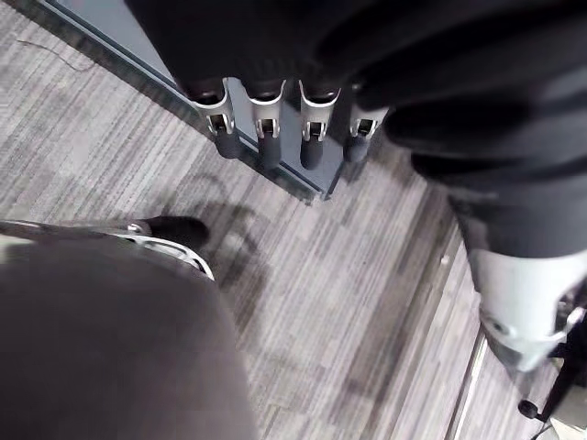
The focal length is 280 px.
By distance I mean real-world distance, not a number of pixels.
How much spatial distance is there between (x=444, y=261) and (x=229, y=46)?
0.957m

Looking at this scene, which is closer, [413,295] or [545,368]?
[413,295]

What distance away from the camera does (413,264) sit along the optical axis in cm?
83.7

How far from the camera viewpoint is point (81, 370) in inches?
4.13

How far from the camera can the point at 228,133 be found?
13.8 cm

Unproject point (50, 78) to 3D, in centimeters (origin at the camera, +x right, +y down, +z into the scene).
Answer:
(-43.9, -26.1, 48.4)

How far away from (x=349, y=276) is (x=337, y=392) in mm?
301

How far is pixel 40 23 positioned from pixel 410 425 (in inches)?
49.92

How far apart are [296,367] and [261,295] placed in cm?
20.1

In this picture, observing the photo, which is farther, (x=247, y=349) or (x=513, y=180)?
(x=247, y=349)

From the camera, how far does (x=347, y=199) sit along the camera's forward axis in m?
0.741

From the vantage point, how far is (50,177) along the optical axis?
0.486 m

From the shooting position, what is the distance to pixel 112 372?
0.369 ft

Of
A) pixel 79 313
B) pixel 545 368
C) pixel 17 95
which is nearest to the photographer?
pixel 79 313

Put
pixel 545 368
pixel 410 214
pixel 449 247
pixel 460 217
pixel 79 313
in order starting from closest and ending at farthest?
pixel 460 217, pixel 79 313, pixel 410 214, pixel 449 247, pixel 545 368

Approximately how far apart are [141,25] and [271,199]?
1.922ft

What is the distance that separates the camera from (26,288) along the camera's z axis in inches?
4.87

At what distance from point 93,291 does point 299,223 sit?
55.1 cm

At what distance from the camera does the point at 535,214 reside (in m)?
0.070

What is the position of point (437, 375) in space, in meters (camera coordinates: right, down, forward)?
(0.421, 0.459, 0.879)

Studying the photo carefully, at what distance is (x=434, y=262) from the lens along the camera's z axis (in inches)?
34.39

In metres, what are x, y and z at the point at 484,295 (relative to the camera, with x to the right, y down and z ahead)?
(0.068, 0.025, 0.105)

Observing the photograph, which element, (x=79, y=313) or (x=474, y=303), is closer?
(x=79, y=313)
